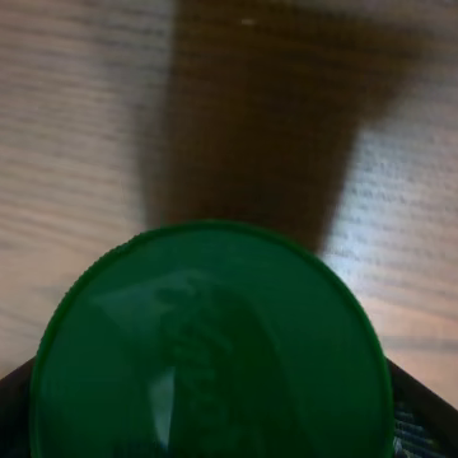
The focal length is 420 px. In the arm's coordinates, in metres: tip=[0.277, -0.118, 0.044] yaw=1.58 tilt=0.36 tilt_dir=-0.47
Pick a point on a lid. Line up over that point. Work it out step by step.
Lid: at (210, 358)
Spot straight below the gripper: (232, 215)
Error right in the image ≈ 0.003 m
Error up in the image ≈ 0.023 m (measured in the arm's xy plane; from this camera angle, the point appears below the landing spot)
Image right, in the arm's axes = (cos(yaw), sin(yaw)) = (cos(1.58), sin(1.58)) = (-0.009, 1.000)
Image up, in the arm's axes = (-sin(yaw), cos(yaw)) = (-1.000, -0.009)
Move = error right × image right + error up × image up = 0.003 × (-0.009, 1.000) + 0.023 × (-1.000, -0.009) = (-0.023, 0.003) m
Target = tip + move = (0.277, -0.118) + (-0.023, 0.003) = (0.254, -0.115) m
Length of the move = √((-0.023)² + 0.003²) = 0.023 m
Lined up before the move (within 0.02 m)? 0.023 ≥ 0.02, so no
